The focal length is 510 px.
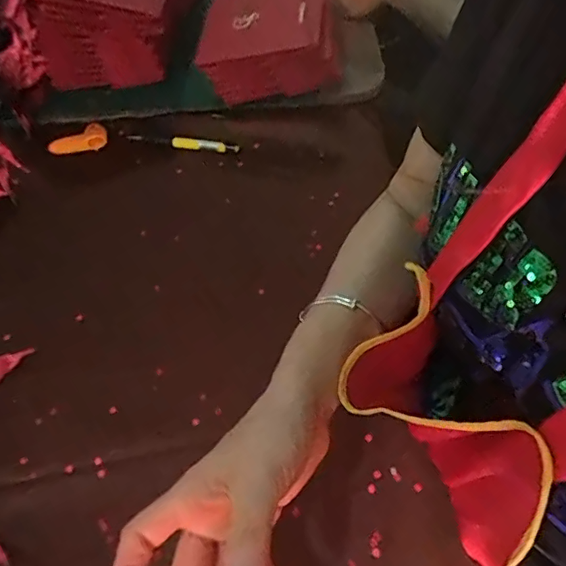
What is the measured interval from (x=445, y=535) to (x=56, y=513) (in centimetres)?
27.1

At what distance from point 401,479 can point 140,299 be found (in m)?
0.340

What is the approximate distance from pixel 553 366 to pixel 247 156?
0.429 m

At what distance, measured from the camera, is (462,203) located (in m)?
0.250

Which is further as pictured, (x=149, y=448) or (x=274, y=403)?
(x=149, y=448)

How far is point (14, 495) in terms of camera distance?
1.227ft

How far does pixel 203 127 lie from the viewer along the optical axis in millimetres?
580

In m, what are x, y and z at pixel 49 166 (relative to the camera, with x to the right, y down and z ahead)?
(-0.258, -0.128, 0.560)

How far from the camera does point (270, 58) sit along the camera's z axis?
0.532 m

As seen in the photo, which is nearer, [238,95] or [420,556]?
[420,556]

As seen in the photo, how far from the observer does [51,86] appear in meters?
0.627

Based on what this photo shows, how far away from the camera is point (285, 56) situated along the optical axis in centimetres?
53.8

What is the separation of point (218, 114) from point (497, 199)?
1.396 ft

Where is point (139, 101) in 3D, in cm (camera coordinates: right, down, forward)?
(-17.2, -21.8, 60.7)

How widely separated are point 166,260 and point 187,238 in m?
0.033

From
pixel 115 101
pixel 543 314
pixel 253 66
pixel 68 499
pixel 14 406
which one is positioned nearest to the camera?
pixel 543 314

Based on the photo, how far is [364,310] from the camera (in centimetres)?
32.8

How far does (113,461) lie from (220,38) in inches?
18.47

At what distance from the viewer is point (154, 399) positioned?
41.2 cm

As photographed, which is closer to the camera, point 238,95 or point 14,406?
point 14,406

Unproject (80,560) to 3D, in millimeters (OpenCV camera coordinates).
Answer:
(-139, 190, 347)

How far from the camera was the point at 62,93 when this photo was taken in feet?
2.057

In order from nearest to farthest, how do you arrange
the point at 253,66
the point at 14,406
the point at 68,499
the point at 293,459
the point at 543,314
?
the point at 543,314 < the point at 293,459 < the point at 68,499 < the point at 14,406 < the point at 253,66
